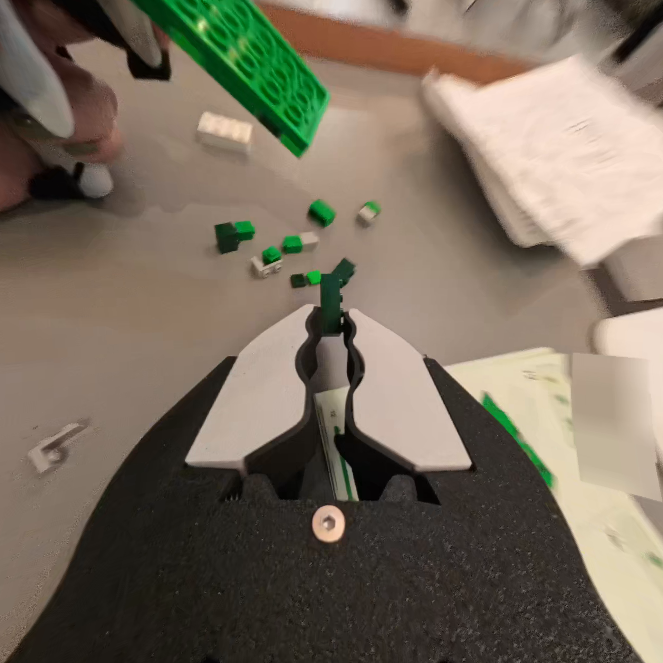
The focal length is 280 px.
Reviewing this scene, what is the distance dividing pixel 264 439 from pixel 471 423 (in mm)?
53

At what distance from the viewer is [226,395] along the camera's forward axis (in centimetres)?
8.0

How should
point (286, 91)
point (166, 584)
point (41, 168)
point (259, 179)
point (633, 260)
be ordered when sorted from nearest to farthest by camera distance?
1. point (166, 584)
2. point (286, 91)
3. point (41, 168)
4. point (259, 179)
5. point (633, 260)

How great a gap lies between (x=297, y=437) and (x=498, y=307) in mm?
194

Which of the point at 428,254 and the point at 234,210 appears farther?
the point at 428,254

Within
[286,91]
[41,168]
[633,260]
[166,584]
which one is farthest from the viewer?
[633,260]

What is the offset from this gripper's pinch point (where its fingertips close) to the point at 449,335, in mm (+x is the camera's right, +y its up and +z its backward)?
(78, -12, -42)

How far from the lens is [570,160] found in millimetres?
211

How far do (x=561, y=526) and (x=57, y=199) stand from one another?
0.785 ft

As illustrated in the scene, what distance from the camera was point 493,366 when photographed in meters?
0.184

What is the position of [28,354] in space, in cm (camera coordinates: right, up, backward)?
(-13.4, -1.0, -12.3)

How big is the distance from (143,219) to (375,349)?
0.510 ft

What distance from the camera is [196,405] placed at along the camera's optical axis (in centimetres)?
7.7

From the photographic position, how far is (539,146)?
21.3 centimetres

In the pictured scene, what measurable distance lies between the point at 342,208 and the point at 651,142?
10.89 inches

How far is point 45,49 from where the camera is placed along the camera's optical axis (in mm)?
116

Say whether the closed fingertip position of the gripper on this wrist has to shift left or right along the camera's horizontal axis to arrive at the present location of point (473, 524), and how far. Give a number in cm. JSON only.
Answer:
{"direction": "right", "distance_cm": 2.7}

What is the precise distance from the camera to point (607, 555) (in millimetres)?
148

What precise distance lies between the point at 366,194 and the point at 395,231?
37 mm

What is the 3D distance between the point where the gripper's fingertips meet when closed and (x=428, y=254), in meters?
0.106

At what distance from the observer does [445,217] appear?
0.225 m

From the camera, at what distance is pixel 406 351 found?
97mm

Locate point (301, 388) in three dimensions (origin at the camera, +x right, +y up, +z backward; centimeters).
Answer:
(-0.9, -1.7, -8.2)

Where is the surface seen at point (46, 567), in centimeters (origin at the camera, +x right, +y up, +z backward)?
(-10.3, -8.5, -10.1)

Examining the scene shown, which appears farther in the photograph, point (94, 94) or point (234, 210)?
point (234, 210)

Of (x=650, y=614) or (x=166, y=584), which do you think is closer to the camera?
(x=166, y=584)

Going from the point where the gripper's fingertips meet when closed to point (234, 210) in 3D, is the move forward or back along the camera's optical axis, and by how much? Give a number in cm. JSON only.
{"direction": "forward", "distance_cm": 3.5}
